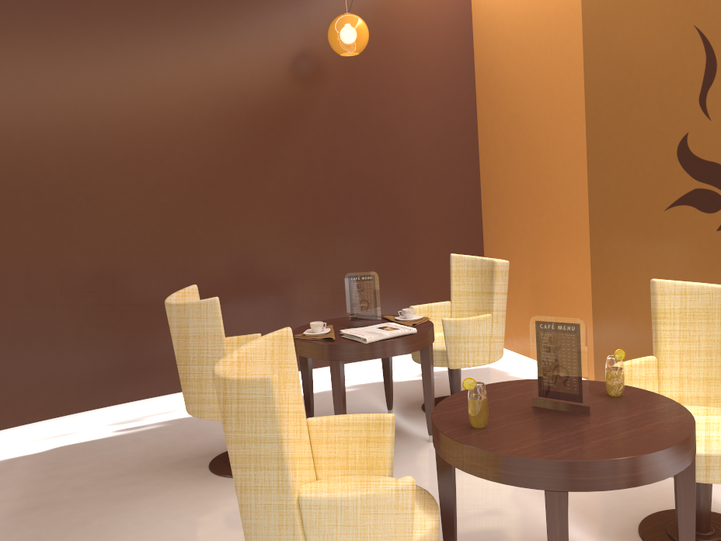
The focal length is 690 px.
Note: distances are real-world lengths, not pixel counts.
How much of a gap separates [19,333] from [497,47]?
13.6 ft

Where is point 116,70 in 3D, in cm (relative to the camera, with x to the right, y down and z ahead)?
(-172, -141, 483)

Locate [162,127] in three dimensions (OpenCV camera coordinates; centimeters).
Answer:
(-144, -105, 501)

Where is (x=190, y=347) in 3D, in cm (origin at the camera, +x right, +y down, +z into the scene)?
(-88, 40, 359)

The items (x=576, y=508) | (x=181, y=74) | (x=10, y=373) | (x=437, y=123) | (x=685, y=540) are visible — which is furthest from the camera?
(x=437, y=123)

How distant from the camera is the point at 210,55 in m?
5.13

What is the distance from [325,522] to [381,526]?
0.50 feet

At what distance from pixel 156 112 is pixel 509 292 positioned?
10.2ft

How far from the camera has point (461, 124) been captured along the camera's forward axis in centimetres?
591

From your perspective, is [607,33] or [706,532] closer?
[706,532]

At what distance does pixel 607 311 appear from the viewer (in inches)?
178

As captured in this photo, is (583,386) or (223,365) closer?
(223,365)

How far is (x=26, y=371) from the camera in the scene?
4636mm

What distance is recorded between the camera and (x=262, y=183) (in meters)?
5.36

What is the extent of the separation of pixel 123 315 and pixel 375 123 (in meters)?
2.49

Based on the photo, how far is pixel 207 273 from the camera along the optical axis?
5.23 meters

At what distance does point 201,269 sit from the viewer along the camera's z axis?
521 centimetres

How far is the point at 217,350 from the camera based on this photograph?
11.6 feet

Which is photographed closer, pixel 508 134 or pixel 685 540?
pixel 685 540

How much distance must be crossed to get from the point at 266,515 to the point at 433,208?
166 inches

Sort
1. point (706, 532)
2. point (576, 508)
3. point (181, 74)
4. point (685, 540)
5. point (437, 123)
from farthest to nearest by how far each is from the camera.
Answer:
1. point (437, 123)
2. point (181, 74)
3. point (576, 508)
4. point (706, 532)
5. point (685, 540)

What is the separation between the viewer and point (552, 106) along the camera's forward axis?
4.87 m

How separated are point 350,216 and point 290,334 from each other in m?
3.23
